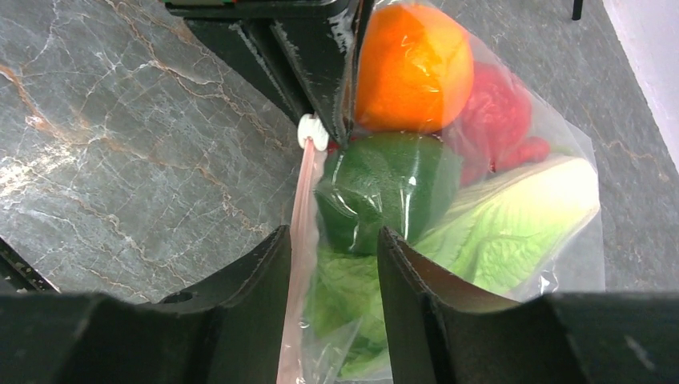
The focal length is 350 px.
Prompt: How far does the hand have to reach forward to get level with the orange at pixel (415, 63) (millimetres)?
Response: Approx. 67 millimetres.

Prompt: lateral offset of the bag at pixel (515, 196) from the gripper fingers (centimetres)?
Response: 12.8 centimetres right.

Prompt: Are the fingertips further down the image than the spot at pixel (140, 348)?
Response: No.

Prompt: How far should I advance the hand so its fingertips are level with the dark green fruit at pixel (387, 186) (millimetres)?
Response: Approx. 21 millimetres.

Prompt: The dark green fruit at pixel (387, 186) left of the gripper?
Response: No.

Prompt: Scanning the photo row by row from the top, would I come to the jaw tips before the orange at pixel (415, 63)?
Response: No.

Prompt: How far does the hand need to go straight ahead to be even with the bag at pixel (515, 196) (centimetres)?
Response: Approx. 7.2 centimetres.

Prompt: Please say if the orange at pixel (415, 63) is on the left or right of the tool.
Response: Right.

